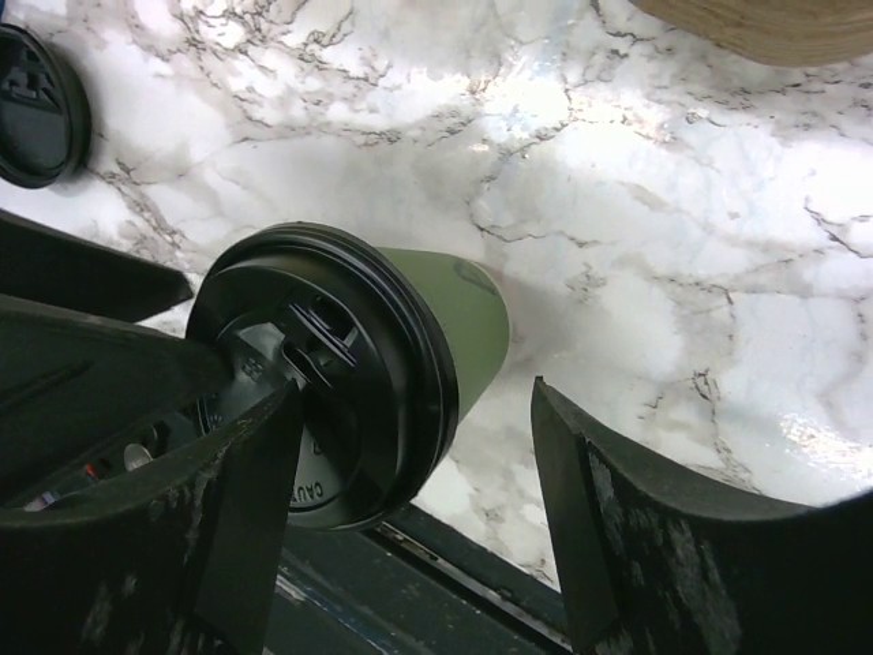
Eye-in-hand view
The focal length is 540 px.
Input: What is the separation between the fingertips and the black lid at [44, 101]?
Output: 33.6 centimeters
